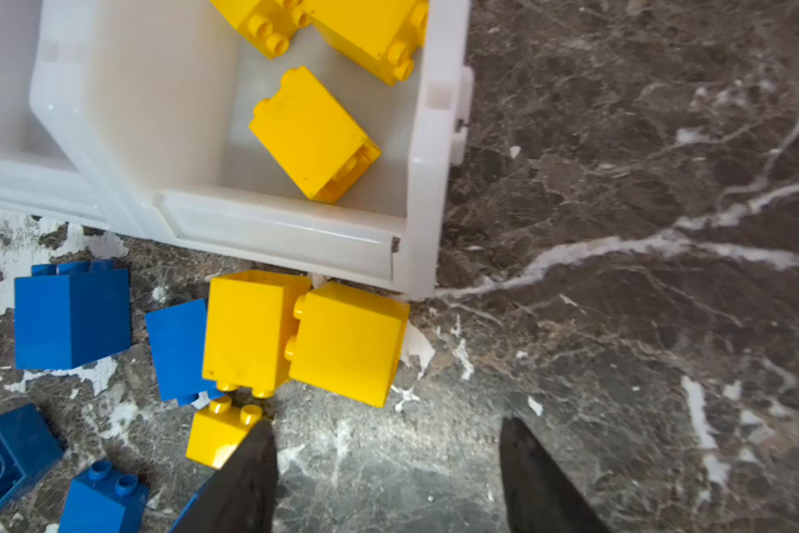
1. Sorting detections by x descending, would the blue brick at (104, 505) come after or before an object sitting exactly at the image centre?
after
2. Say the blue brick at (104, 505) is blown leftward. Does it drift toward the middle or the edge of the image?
the edge
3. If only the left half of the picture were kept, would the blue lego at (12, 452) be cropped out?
no
